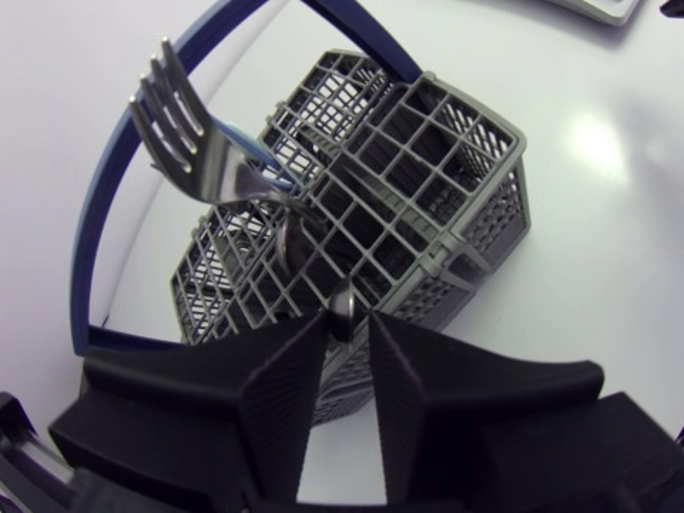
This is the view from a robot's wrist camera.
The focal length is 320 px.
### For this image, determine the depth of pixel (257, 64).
about 19.0 inches

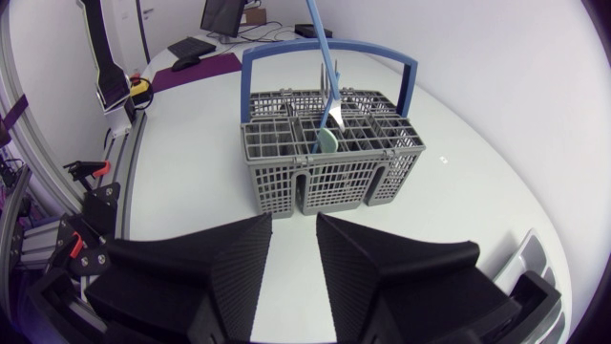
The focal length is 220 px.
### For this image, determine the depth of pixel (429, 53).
about 23.2 inches

